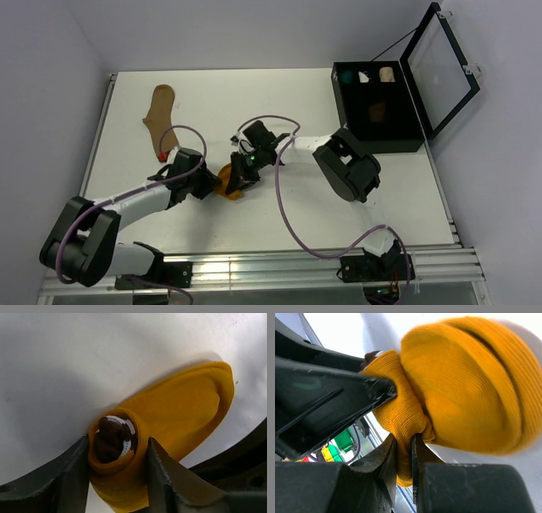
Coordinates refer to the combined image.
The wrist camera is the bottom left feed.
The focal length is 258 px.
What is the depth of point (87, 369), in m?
0.131
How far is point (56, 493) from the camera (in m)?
0.077
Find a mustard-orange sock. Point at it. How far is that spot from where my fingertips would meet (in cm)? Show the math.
Where the fingertips would meet: pixel (118, 442), depth ≈ 14.9 cm
Mustard-orange sock: pixel (182, 409), depth ≈ 16.9 cm
Ahead = object depth - fingertip depth = 16.9 - 14.9 = 2.0 cm
Right of the fingertips ≈ 4.1 cm
Down from the fingertips ≈ -1.9 cm
Total distance = sqrt(ahead^2 + right^2 + down^2) = sqrt(2.0^2 + 4.1^2 + (-1.9)^2) = 4.9 cm
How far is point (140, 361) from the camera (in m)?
0.147
